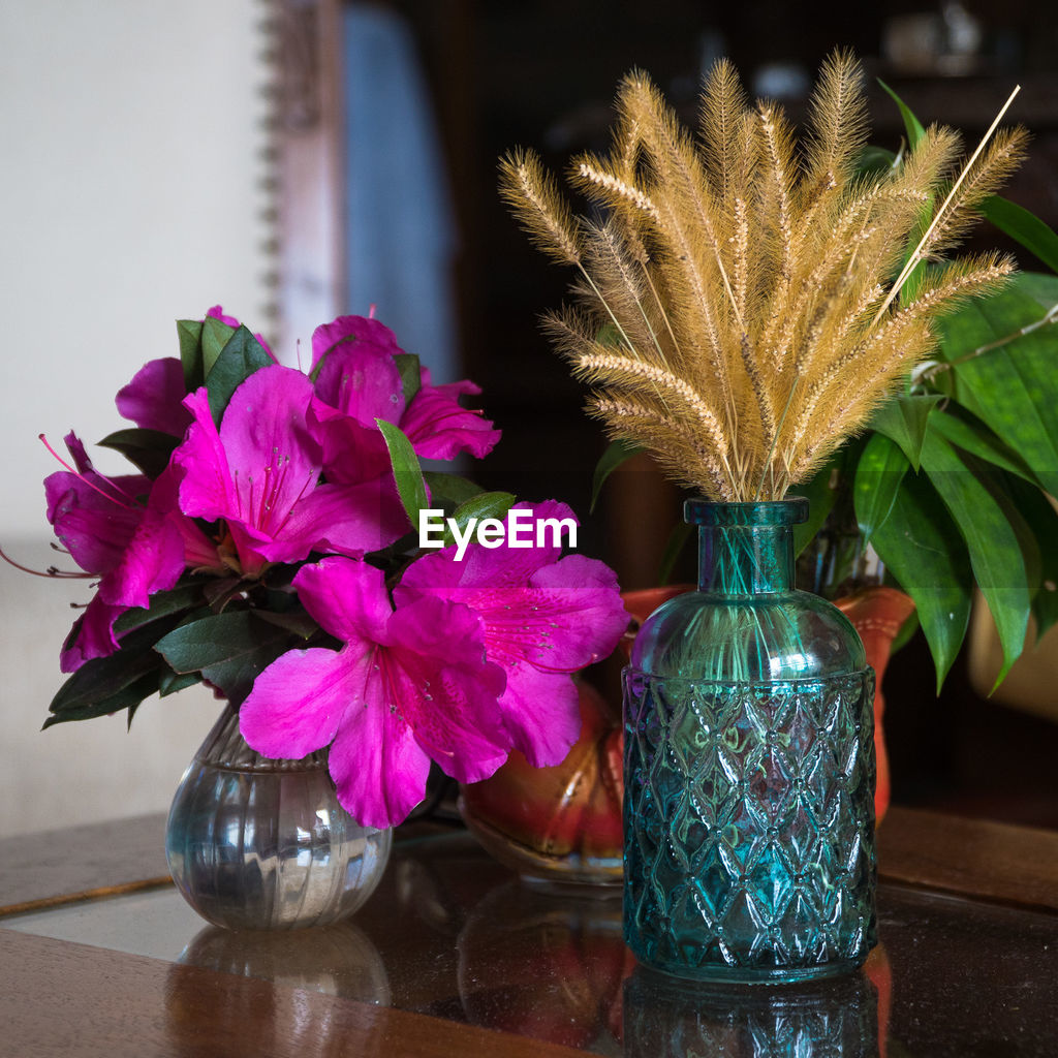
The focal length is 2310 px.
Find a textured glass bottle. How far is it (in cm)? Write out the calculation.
Position in the image: (751, 766)
Opposite edges: (743, 504), (751, 981)
Size in the image = √((751 - 743)² + (981 - 504)²) = 477 px
Physical size ≈ 13.9 cm
Distance from the camera = focal length · physical size / size in the image = 2310 · 13.9 / 477 = 67.3 cm
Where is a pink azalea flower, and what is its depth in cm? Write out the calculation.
Position in the image: (379, 693)
Opposite edges: (294, 585), (496, 768)
Size in the image = √((496 - 294)² + (768 - 585)²) = 273 px
Physical size ≈ 8.0 cm
Distance from the camera = focal length · physical size / size in the image = 2310 · 8.0 / 273 = 67.7 cm
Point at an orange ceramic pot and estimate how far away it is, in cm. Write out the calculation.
Position in the image: (591, 771)
Opposite edges: (484, 843), (912, 609)
Size in the image = √((912 - 484)² + (843 - 609)²) = 488 px
Physical size ≈ 16.2 cm
Distance from the camera = focal length · physical size / size in the image = 2310 · 16.2 / 488 = 76.7 cm
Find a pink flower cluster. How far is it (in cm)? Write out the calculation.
Position in the image: (323, 528)
Opposite edges: (117, 405), (578, 735)
Size in the image = √((578 - 117)² + (735 - 405)²) = 567 px
Physical size ≈ 16.9 cm
Distance from the camera = focal length · physical size / size in the image = 2310 · 16.9 / 567 = 68.9 cm
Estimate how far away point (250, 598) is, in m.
0.710
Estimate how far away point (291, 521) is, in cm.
69.2
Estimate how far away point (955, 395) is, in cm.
77.5
